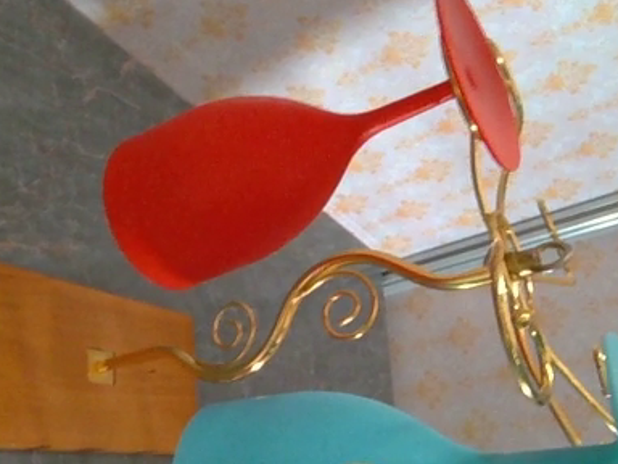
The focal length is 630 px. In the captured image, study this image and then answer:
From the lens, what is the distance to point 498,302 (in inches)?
12.19

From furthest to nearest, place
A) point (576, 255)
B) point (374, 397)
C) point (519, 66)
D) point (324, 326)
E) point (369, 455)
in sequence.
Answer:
point (576, 255), point (374, 397), point (324, 326), point (519, 66), point (369, 455)

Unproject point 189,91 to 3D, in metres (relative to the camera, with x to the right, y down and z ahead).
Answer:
(-0.135, -0.157, 0.704)

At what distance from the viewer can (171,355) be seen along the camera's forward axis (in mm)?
416

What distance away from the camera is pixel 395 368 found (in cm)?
102.2

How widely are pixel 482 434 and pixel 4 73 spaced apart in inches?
30.04

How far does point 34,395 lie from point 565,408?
71.1 centimetres

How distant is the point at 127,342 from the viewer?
1.598 ft

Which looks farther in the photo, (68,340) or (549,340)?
(549,340)

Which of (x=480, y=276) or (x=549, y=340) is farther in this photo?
(x=549, y=340)

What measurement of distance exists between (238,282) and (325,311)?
15.3cm

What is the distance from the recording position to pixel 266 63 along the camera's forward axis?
2.228 feet

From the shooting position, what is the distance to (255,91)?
2.342 ft

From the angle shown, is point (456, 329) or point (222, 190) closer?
point (222, 190)

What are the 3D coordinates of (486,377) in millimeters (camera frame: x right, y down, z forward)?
(255, 212, 939)

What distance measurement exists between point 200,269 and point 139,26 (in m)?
0.419

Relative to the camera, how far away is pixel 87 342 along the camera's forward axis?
1.481ft

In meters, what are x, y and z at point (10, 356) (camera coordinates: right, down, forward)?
(-0.196, 0.082, 0.393)

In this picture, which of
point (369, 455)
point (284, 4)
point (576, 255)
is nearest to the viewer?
point (369, 455)

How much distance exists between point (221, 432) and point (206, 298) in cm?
38.2

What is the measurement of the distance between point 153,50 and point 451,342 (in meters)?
0.622

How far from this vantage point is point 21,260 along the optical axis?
0.448 meters

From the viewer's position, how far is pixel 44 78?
526mm
